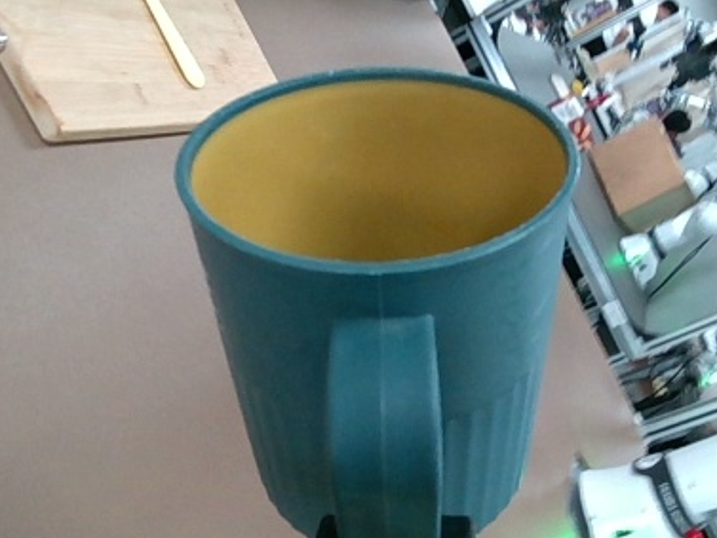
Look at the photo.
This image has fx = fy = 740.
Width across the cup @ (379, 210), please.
6.7 centimetres.
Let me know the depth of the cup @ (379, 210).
19.2 centimetres.
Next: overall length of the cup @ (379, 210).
11.1 centimetres.
